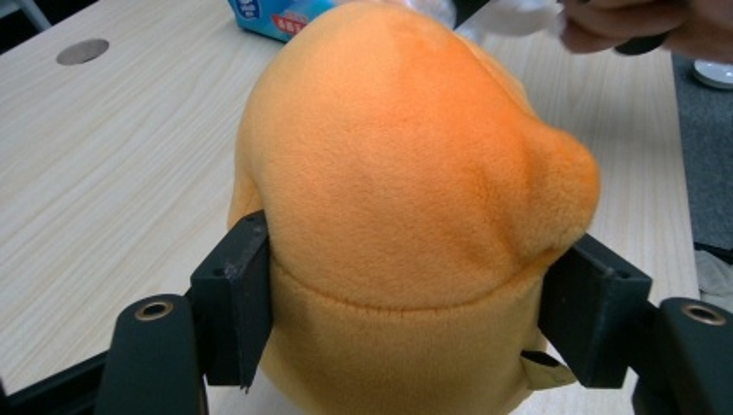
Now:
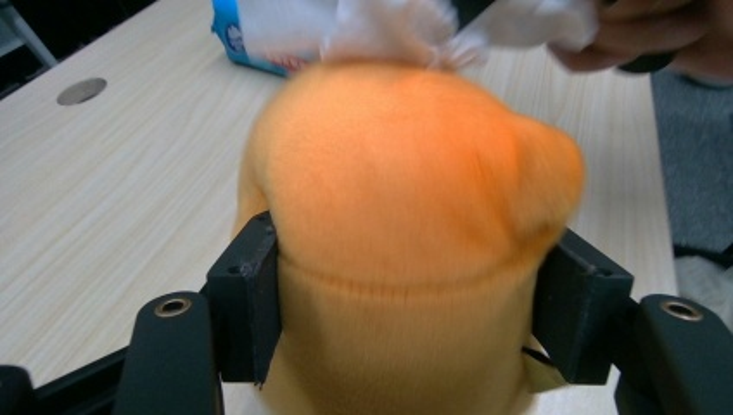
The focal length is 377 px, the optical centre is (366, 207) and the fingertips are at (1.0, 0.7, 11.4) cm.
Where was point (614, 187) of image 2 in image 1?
[634, 170]
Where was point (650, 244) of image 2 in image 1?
[671, 230]
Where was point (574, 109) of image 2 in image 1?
[595, 89]
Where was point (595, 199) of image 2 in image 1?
[615, 181]
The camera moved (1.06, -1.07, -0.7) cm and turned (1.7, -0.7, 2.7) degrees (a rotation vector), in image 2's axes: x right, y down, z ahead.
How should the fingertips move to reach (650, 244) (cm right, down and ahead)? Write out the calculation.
In image 1: (671, 230)
Lens distortion: small
Without the rotation = (671, 230) rotated by (-1.7, 0.7, -2.7) degrees = (680, 227)
Parallax in x = 680 - 650 = 30 px
Pixels from centre = 680 - 366 = 314 px
Depth = (focal length × move right - pixels from centre × move ahead) / parallax = (377 × 1.06 - 314 × (-0.7)) / 30 = (399.62 - (-219.8)) / 30 = 619.42 / 30 = 20.6 cm
Right of the camera ≈ 15.7 cm
Down from the camera ≈ 2.1 cm
Offset = (right, down, depth) - fingertips = (15.7, 2.1, 20.6) - (1.0, 0.7, 11.4) = (14.7, 1.4, 9.2) cm
Between the fingers? no
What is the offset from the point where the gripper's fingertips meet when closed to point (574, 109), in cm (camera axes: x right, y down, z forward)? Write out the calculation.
In image 1: (595, 89)
Lens distortion: small
Without the rotation = (595, 89) rotated by (-1.7, 0.7, -2.7) degrees = (594, 90)
Parallax in x = 594 - 574 = 20 px
Pixels from centre = 594 - 366 = 228 px
Depth = (focal length × move right - pixels from centre × move ahead) / parallax = (377 × 1.06 - 228 × (-0.7)) / 20 = (399.62 - (-159.6)) / 20 = 559.22 / 20 = 28.0 cm
Right of the camera ≈ 15.6 cm
Down from the camera ≈ -7.4 cm
Offset = (right, down, depth) - fingertips = (15.6, -7.4, 28.0) - (1.0, 0.7, 11.4) = (14.6, -8.1, 16.6) cm
Between the fingers? no
